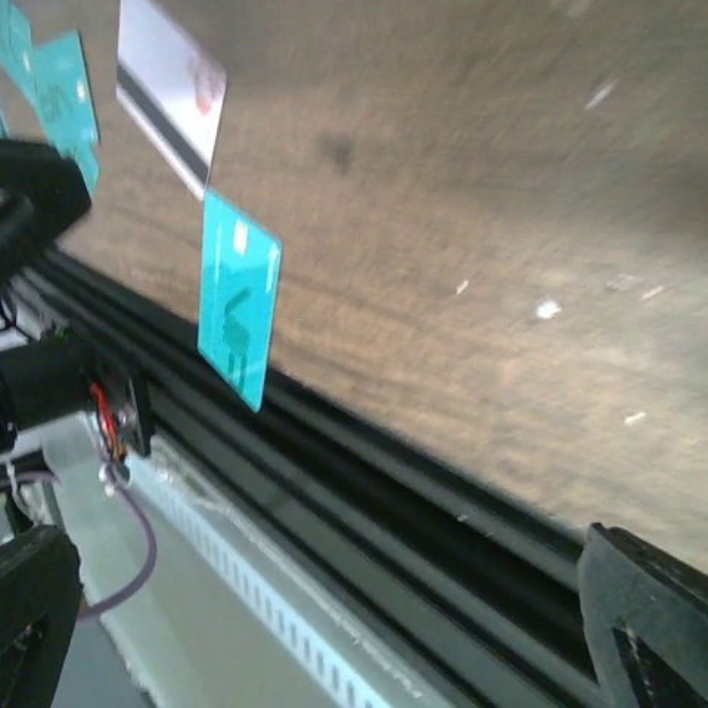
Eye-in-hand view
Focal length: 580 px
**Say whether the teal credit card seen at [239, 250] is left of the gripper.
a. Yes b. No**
a.

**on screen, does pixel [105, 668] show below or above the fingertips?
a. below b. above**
a.

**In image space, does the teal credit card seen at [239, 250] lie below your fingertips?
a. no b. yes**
a.

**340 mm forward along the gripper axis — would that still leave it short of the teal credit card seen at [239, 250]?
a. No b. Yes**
a.

